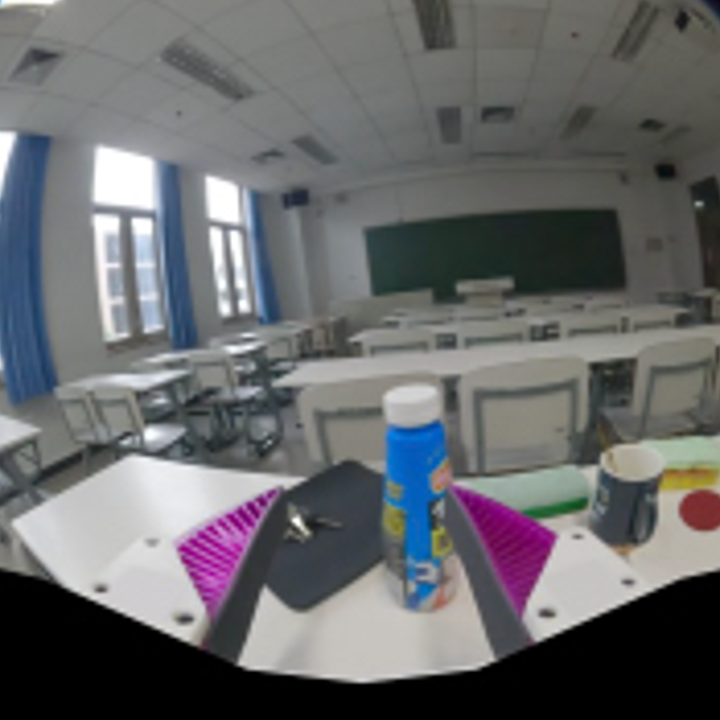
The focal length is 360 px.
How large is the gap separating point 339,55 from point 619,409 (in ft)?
10.597

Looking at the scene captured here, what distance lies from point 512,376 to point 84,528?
1.180 m

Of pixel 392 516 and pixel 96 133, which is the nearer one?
pixel 392 516

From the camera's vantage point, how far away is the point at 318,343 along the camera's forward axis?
13.076 ft

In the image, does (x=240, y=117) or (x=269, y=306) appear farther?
(x=269, y=306)

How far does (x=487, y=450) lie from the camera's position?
3.801 ft

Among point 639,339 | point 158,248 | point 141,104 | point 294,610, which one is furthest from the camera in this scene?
point 158,248

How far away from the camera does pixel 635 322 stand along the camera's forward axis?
1.900 meters

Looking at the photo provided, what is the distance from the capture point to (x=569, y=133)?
12.566 feet

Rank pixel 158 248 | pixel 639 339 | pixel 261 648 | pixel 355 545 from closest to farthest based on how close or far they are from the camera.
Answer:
pixel 261 648
pixel 355 545
pixel 639 339
pixel 158 248

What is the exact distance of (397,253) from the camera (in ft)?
19.439

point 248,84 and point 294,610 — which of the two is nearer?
point 294,610

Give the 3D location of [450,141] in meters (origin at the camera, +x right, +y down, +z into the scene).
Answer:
(1.315, -3.175, 4.436)

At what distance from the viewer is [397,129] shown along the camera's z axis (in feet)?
12.850

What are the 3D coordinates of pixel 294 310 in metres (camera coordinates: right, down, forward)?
(-1.135, -0.852, 6.116)

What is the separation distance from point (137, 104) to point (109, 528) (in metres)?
3.364

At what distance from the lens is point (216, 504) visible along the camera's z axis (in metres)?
0.526

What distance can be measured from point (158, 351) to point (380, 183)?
4.603m

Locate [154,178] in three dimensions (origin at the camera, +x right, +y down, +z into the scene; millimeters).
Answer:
(-2499, -2184, 3420)

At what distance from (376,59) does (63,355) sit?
3826mm

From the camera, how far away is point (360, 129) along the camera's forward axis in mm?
3817

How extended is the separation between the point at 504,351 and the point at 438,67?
289.2 centimetres

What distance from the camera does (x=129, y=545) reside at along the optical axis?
394mm
